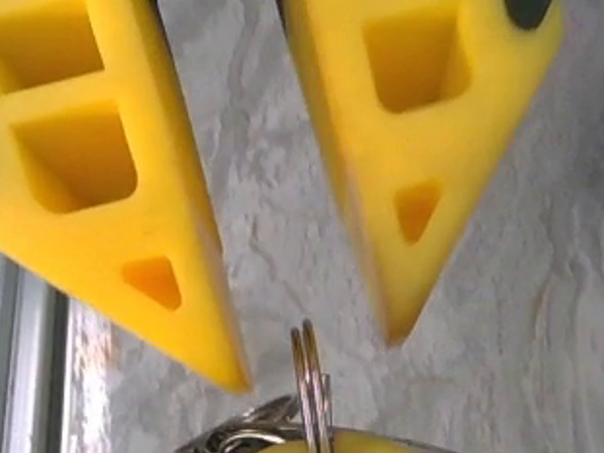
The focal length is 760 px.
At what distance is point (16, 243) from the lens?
0.076 meters

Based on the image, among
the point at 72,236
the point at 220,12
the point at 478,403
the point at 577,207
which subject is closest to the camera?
the point at 72,236

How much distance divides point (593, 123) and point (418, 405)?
148 mm

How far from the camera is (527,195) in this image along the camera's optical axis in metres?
0.313

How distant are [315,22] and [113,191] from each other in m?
0.032

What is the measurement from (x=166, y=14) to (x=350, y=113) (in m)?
0.319

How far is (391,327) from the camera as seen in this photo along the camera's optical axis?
8.3 cm

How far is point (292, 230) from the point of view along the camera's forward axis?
31.2 cm

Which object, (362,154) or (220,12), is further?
(220,12)

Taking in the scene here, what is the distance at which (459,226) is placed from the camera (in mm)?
80

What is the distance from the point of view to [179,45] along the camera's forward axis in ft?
1.192

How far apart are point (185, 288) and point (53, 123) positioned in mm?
22

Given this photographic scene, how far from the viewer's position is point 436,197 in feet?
0.261

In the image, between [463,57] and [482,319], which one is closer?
[463,57]

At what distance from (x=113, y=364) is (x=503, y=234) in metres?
0.161

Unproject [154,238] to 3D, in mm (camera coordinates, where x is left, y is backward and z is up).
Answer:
(15, -77, -1)

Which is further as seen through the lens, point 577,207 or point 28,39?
point 577,207

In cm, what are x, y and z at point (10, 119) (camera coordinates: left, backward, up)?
(2.9, -7.6, 1.1)

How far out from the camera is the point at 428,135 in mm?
79

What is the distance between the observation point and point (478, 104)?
0.079 m

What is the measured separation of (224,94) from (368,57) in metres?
0.277

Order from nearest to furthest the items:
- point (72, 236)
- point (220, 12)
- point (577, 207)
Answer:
point (72, 236) → point (577, 207) → point (220, 12)

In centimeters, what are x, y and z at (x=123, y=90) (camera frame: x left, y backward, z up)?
(1.8, -7.6, 1.4)
